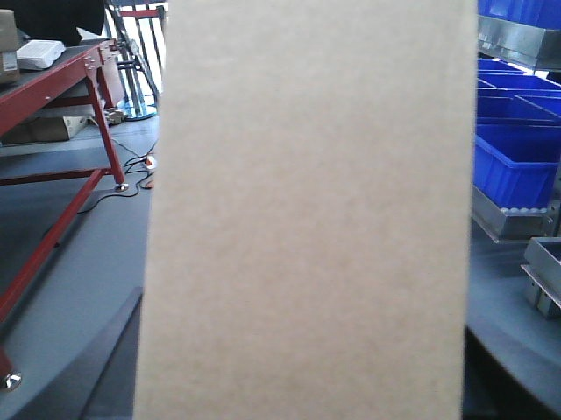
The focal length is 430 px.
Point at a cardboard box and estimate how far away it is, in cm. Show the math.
Location: (308, 219)
Edges: (151, 203), (470, 217)
Size in the image = √((470 - 151)² + (217 - 203)²) = 319 px
Real size ≈ 5.3 cm
Depth = focal length · real size / size in the image = 430 · 5.3 / 319 = 7.1 cm
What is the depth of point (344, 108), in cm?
7.3
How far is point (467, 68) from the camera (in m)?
0.073
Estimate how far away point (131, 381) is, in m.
0.081
